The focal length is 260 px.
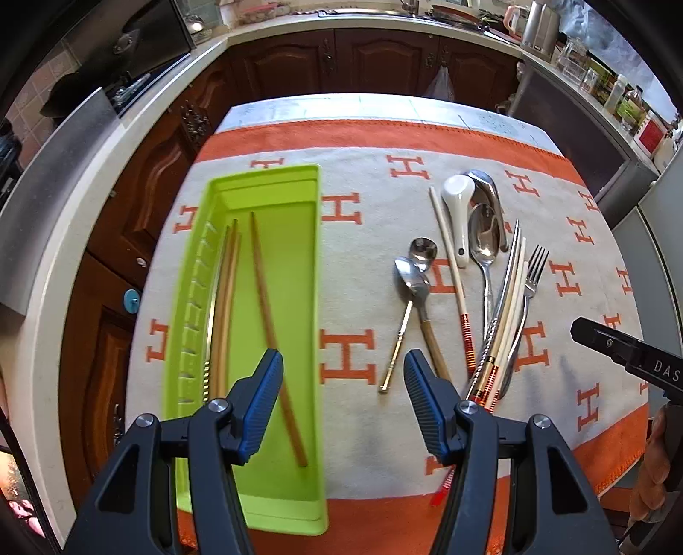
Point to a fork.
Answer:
[534,273]

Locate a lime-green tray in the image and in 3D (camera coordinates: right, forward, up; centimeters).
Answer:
[266,175], at (-7.2, 23.3, 11.2)

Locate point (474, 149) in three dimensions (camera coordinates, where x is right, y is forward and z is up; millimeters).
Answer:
(196, 308, 205)

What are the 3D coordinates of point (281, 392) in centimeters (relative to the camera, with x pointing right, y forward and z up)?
(-4.6, 19.1, -8.1)

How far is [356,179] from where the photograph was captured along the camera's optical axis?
280 mm

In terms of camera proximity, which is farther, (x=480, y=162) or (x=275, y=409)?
(x=480, y=162)

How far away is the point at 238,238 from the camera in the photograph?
246mm

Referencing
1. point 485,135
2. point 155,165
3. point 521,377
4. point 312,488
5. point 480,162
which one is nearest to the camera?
point 312,488

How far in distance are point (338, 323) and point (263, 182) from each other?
0.513 ft

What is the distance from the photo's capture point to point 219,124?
23.18 inches

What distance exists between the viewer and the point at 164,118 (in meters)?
0.34

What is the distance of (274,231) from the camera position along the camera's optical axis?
0.822ft

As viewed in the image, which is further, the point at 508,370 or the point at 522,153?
the point at 522,153

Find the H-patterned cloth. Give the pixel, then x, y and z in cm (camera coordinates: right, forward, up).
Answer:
[367, 239], at (2.7, 24.6, 4.7)

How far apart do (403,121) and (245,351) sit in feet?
1.23

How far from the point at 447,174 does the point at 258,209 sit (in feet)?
0.75

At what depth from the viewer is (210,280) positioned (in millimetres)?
227

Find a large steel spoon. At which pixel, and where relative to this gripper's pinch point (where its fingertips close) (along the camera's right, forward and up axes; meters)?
(485, 239), offset (0.143, 0.096, 0.084)

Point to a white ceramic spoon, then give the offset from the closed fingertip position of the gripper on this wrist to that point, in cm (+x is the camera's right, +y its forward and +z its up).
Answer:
(457, 201), offset (12.2, 11.2, 12.6)

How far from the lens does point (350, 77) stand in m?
0.71

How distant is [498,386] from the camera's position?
18.0cm

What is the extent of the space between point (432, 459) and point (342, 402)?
0.09 meters
